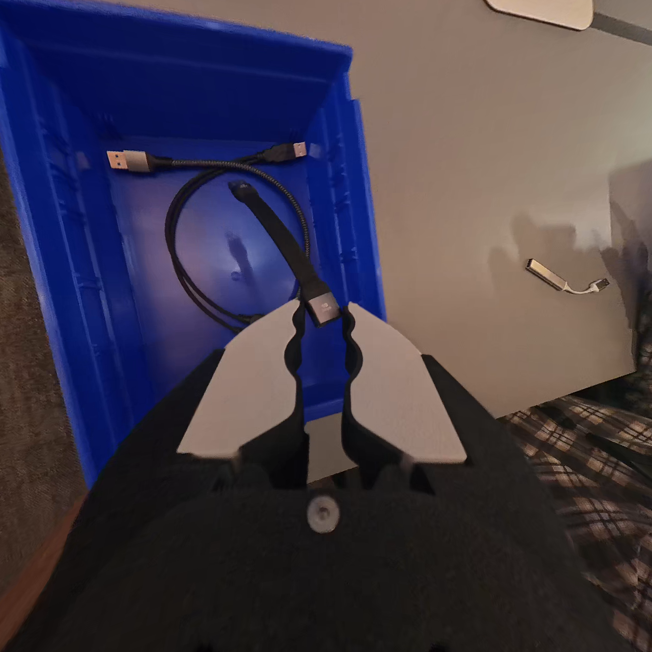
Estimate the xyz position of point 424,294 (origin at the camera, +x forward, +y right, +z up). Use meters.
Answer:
(0.356, 0.128, 0.041)

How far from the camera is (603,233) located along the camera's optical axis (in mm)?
466

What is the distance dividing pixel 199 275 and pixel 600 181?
63.9 cm

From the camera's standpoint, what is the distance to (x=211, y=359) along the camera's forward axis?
0.089 m

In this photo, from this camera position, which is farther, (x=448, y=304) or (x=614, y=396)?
(x=614, y=396)

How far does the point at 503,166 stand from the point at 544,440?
428 mm

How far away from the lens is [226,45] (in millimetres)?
181

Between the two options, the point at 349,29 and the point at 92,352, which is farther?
the point at 349,29

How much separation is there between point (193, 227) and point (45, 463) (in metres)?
1.082

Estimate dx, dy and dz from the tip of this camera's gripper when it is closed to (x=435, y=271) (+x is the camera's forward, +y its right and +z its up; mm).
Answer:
(217, 145, 62)

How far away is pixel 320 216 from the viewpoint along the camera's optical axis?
0.938 ft

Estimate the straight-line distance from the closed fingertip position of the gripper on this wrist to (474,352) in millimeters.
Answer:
328

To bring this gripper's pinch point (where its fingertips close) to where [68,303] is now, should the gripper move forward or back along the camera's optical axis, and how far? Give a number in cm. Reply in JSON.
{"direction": "forward", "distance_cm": 2.3}

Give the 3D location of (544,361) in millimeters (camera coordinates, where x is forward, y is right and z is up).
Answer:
(436, 349, -57)

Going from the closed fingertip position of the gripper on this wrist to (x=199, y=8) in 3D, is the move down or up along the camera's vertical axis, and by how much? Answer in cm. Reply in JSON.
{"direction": "up", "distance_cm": 28.7}

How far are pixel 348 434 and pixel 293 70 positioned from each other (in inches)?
10.24

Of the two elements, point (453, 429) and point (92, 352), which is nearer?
point (453, 429)

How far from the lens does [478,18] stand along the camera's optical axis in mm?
358

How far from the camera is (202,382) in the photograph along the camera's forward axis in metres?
0.081

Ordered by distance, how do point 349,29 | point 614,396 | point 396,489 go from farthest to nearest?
point 614,396 > point 349,29 > point 396,489

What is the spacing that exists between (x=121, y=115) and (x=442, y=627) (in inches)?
13.11

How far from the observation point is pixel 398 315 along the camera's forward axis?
34.6 cm

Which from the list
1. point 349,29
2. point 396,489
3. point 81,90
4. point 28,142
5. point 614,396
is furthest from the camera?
point 614,396

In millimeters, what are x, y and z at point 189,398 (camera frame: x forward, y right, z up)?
(75, -38, -20)

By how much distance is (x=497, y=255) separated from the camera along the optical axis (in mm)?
393

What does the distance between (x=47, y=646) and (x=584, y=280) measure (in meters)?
0.640

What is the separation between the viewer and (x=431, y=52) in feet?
1.111
